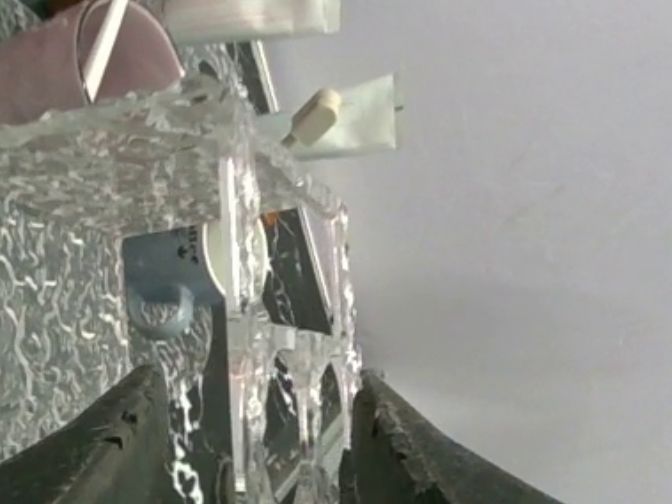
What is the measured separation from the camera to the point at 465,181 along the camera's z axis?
0.745 metres

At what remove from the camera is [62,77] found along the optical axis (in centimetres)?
35.8

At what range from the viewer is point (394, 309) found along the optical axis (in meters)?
0.811

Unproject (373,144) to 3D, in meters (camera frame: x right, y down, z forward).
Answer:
(0.021, -0.065, 0.475)

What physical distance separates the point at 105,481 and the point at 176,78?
37.5cm

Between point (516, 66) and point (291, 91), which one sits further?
point (291, 91)

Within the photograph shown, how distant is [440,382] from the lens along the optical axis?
81.8 centimetres

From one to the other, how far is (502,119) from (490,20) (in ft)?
0.286

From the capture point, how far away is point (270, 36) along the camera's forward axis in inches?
17.97

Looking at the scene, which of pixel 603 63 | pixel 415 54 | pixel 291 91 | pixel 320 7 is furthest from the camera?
pixel 291 91

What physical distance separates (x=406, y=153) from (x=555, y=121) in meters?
0.138

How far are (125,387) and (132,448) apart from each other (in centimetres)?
2.4

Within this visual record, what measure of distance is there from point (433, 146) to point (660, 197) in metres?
0.203

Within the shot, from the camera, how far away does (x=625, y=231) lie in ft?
2.319

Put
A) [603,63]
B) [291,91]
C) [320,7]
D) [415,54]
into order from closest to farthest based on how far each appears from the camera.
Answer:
[320,7], [603,63], [415,54], [291,91]

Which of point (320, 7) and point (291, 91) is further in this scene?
point (291, 91)

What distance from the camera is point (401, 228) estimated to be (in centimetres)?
78.0

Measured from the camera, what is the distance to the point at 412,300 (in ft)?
2.630

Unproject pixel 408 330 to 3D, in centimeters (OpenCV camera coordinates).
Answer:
(7.4, 8.4, 81.2)

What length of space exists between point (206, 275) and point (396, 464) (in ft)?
1.143

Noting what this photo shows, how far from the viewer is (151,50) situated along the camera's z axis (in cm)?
42.3

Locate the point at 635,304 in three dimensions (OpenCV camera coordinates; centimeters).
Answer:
(27.1, 4.9, 72.3)
